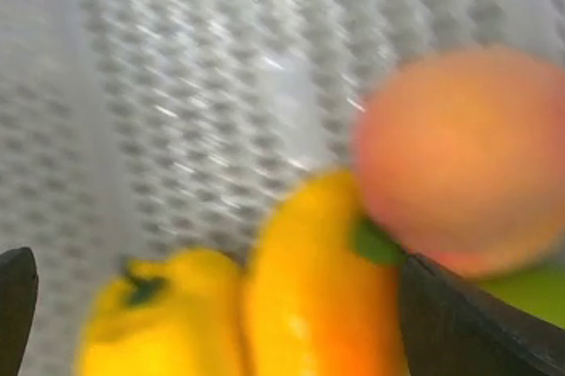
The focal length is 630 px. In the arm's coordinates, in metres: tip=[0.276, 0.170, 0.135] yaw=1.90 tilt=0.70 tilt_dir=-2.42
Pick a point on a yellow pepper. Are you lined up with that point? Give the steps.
Yellow pepper: pixel (162, 357)
Going straight down, the gripper lands at: (298, 185)
Offset right in the image ≈ -0.041 m
Offset up in the image ≈ -0.059 m
Image right, in the arm's axes = (cos(yaw), sin(yaw)) = (cos(1.90), sin(1.90)) = (-0.323, 0.946)
Image up, in the arm's axes = (-sin(yaw), cos(yaw)) = (-0.946, -0.323)
Move = offset right × image right + offset up × image up = -0.041 × (-0.323, 0.946) + (-0.059) × (-0.946, -0.323) = (0.069, -0.020) m
Target = tip + move = (0.276, 0.170) + (0.069, -0.020) = (0.345, 0.150) m
Distance to move = √(0.069² + (-0.020)²) = 0.072 m
Lined up (within 0.02 m)? 0.072 ≥ 0.02, so no
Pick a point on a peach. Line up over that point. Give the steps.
Peach: pixel (487, 148)
Going straight down, the gripper lands at: (298, 185)
Offset right in the image ≈ 0.062 m
Offset up in the image ≈ 0.023 m
Image right, in the arm's axes = (cos(yaw), sin(yaw)) = (cos(1.90), sin(1.90)) = (-0.323, 0.946)
Image up, in the arm's axes = (-sin(yaw), cos(yaw)) = (-0.946, -0.323)
Move = offset right × image right + offset up × image up = 0.062 × (-0.323, 0.946) + 0.023 × (-0.946, -0.323) = (-0.042, 0.051) m
Target = tip + move = (0.276, 0.170) + (-0.042, 0.051) = (0.234, 0.221) m
Distance to move = √((-0.042)² + 0.051²) = 0.066 m
Lined up already (within 0.02 m)? 0.066 ≥ 0.02, so no
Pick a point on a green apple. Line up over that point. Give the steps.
Green apple: pixel (559, 296)
Going straight down, the gripper lands at: (298, 185)
Offset right in the image ≈ 0.087 m
Offset up in the image ≈ -0.023 m
Image right, in the arm's axes = (cos(yaw), sin(yaw)) = (cos(1.90), sin(1.90)) = (-0.323, 0.946)
Image up, in the arm's axes = (-sin(yaw), cos(yaw)) = (-0.946, -0.323)
Move = offset right × image right + offset up × image up = 0.087 × (-0.323, 0.946) + (-0.023) × (-0.946, -0.323) = (-0.006, 0.090) m
Target = tip + move = (0.276, 0.170) + (-0.006, 0.090) = (0.270, 0.260) m
Distance to move = √((-0.006)² + 0.090²) = 0.090 m
Lined up already (within 0.02 m)? 0.090 ≥ 0.02, so no
